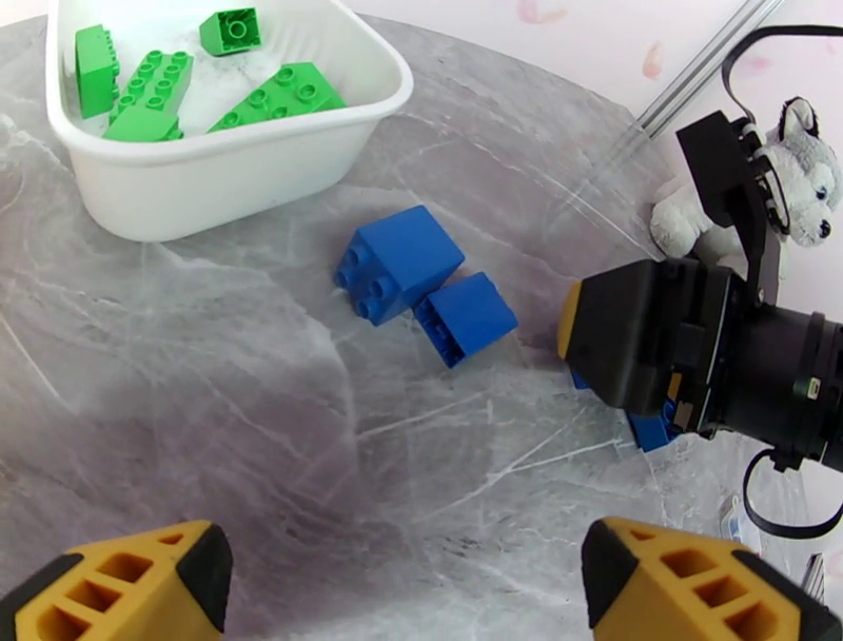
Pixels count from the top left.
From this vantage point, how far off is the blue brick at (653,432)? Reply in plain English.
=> About 216 mm.
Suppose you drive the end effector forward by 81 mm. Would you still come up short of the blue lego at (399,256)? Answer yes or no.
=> Yes
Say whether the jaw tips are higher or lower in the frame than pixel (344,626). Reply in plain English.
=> The jaw tips are higher in the frame.
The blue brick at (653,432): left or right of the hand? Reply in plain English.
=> That's right.
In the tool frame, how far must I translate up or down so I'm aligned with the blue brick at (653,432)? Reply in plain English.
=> The gripper should go 66 mm down.
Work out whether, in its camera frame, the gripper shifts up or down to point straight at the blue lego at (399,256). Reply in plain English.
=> It's up.
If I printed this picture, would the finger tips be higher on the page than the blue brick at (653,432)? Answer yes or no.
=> No.
